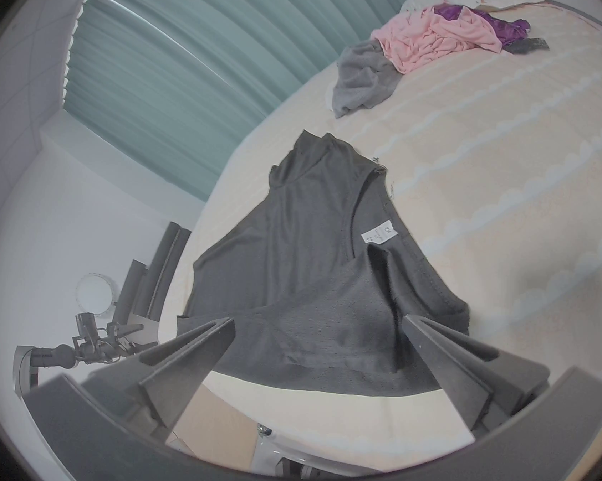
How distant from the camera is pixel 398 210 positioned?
0.571 ft

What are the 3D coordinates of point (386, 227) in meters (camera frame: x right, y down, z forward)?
(0.086, -0.012, 0.174)

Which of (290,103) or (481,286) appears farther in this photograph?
(290,103)

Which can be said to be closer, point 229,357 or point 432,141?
point 432,141

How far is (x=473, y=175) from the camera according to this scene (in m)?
0.124

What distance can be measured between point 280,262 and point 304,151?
0.239 m

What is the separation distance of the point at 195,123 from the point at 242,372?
7.020 ft

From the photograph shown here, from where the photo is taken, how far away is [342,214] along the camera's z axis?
221 mm

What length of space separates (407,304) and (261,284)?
21.1cm

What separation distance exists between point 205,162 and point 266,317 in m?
2.316

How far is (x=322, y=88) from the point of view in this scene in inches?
23.27

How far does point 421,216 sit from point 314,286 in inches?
5.00

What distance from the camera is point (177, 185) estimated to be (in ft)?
7.558

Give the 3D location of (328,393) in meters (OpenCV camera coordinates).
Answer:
(0.023, 0.141, 0.142)

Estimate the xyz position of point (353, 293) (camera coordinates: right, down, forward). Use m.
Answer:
(0.046, 0.047, 0.156)

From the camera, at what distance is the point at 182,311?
538 millimetres

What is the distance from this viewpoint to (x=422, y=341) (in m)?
0.067

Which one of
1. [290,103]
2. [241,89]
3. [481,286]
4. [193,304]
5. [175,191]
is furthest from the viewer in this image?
[175,191]

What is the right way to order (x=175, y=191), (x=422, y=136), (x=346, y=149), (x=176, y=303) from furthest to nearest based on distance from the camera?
(x=175, y=191), (x=176, y=303), (x=346, y=149), (x=422, y=136)

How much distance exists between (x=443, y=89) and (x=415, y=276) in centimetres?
29.1

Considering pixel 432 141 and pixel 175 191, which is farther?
pixel 175 191

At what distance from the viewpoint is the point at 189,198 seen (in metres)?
2.435

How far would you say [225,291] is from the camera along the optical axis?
0.360 metres
